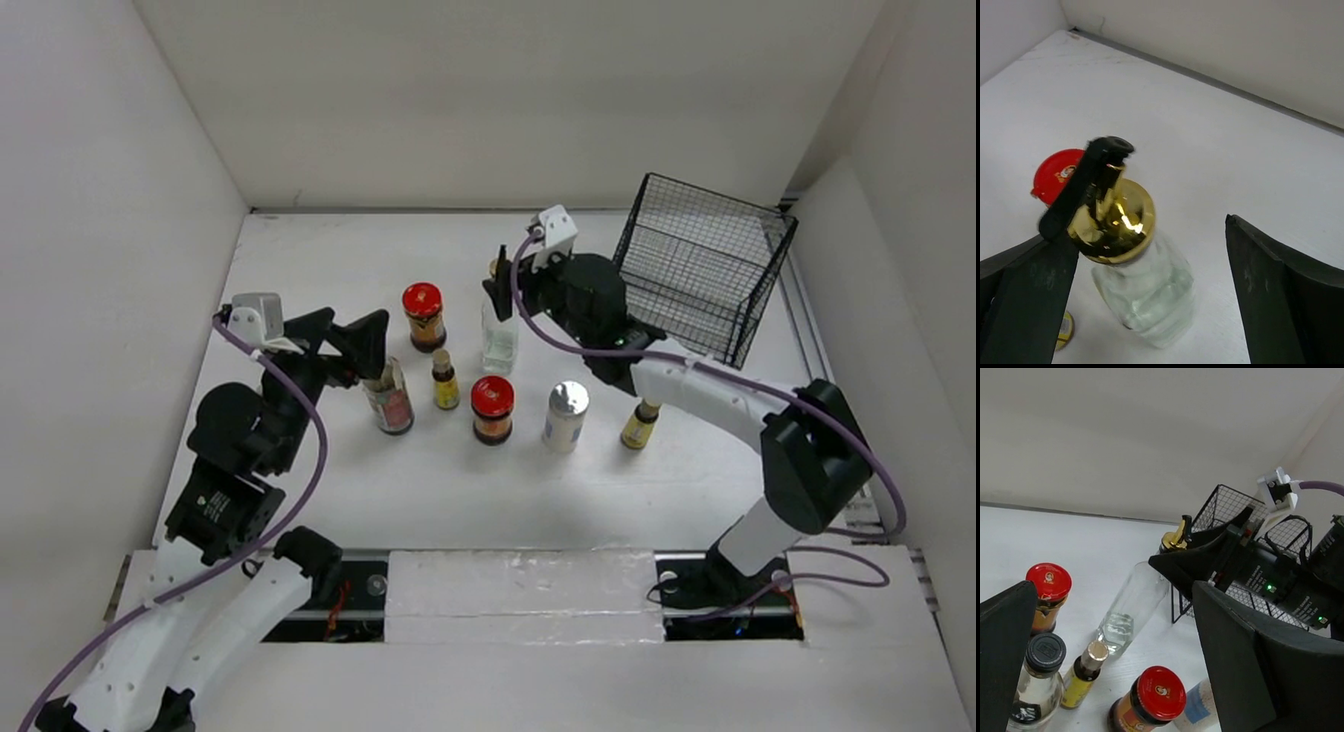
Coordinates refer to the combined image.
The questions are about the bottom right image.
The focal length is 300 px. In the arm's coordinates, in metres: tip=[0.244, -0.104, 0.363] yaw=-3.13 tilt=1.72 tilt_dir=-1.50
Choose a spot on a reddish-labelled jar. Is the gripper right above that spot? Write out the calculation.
Reddish-labelled jar: at (1046, 614)
Spot straight below the gripper: (1043, 721)
Error right in the image ≈ -0.016 m
Error up in the image ≈ 0.165 m
Image right, in the arm's axes = (cos(yaw), sin(yaw)) = (cos(-3.13), sin(-3.13)) = (-1.000, -0.012)
Image up, in the arm's axes = (-sin(yaw), cos(yaw)) = (0.012, -1.000)
Move = error right × image right + error up × image up = -0.016 × (-1.000, -0.012) + 0.165 × (0.012, -1.000) = (0.018, -0.165) m
New position = tip + move = (0.244, -0.104) + (0.018, -0.165) = (0.262, -0.269) m
Distance to move = √(0.018² + (-0.165)²) = 0.166 m
Lined up (within 0.02 m)? 0.166 ≥ 0.02, so no
